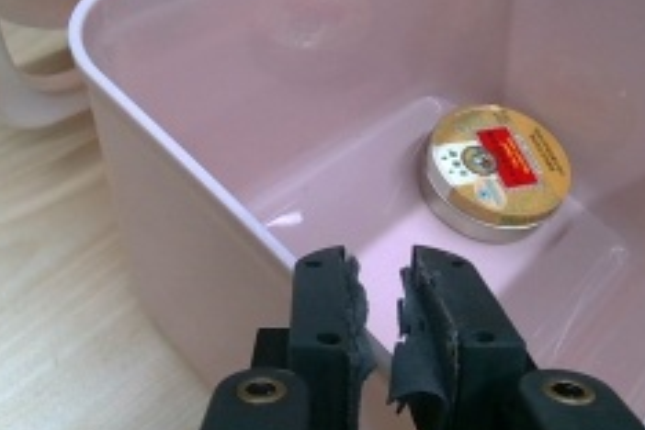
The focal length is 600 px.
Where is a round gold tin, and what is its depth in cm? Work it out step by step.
Position in the image: (497, 177)
Opposite edges: (431, 143), (556, 206)
Apparent size = sqrt((556 - 431)^2 + (206 - 143)^2) = 140 px
Real size ≈ 6.5 cm
Depth = focal length * real size / apparent size = 600 * 6.5 / 140 = 27.9 cm
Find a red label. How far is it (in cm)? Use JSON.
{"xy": [497, 139], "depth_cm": 29.2}
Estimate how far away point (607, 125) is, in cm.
28.0
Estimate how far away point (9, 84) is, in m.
0.234
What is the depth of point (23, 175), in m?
0.265
